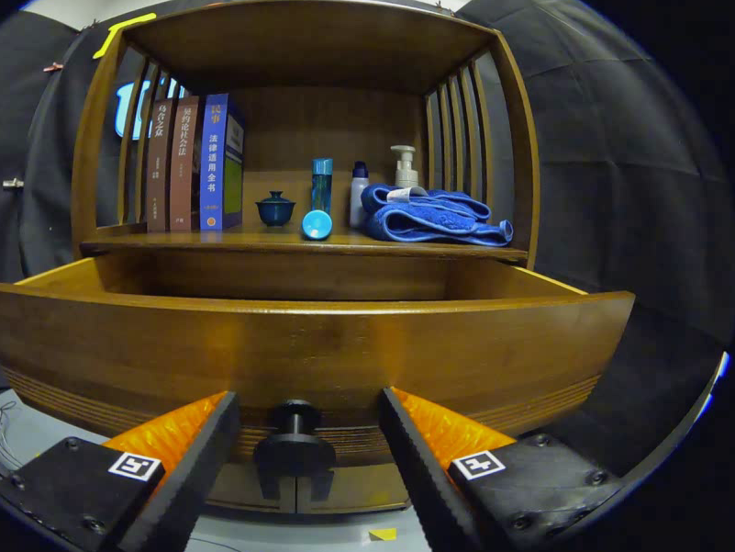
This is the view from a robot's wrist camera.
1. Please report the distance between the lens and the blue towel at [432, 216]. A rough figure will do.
The blue towel at [432, 216] sits about 34 cm away.
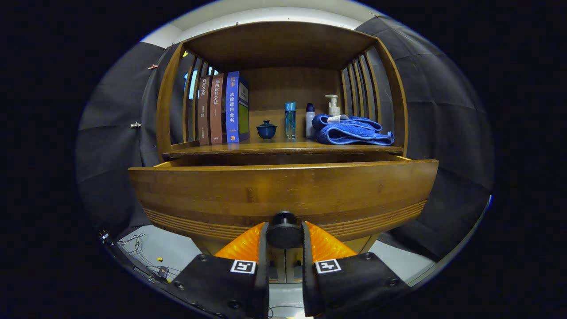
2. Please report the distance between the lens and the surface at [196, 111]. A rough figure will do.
The surface at [196, 111] sits about 35 cm away.
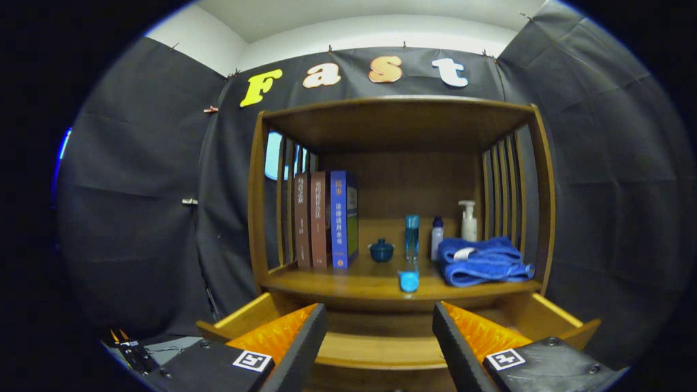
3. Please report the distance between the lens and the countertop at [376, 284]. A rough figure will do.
The countertop at [376, 284] sits about 39 cm away.
